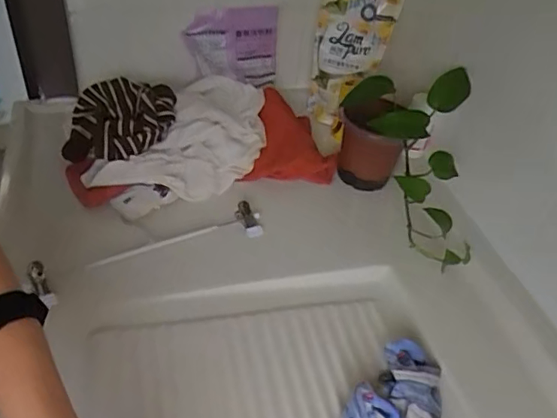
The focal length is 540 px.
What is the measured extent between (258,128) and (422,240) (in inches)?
12.89

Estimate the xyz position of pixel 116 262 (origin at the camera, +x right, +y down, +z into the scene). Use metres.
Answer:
(-0.202, 0.066, 0.677)

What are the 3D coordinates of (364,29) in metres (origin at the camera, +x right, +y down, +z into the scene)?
(0.160, -0.334, 1.009)

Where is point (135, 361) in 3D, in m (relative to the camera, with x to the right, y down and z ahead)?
(-0.148, 0.159, 0.562)

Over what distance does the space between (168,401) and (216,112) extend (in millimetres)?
450

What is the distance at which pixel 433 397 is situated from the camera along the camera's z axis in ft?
1.915

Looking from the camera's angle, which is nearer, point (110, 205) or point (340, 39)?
point (110, 205)

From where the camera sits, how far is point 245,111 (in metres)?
0.929

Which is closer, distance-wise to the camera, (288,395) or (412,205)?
(288,395)

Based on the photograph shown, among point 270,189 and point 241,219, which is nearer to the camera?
point 241,219

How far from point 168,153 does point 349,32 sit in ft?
1.418

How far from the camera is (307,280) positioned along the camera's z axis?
70.3 centimetres

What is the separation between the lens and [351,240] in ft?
2.614

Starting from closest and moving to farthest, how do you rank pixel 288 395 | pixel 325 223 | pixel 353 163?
pixel 288 395
pixel 325 223
pixel 353 163

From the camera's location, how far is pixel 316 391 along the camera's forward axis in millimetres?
572

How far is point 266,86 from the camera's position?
3.369 feet

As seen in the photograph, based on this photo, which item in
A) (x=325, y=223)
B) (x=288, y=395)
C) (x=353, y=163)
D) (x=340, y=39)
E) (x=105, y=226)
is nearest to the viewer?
(x=288, y=395)

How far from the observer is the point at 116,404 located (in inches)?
20.66

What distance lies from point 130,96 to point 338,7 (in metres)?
0.420

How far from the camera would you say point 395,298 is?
718mm

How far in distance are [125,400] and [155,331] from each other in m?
0.084

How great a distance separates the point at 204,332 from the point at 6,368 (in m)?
0.264

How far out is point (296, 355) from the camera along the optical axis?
0.600 meters
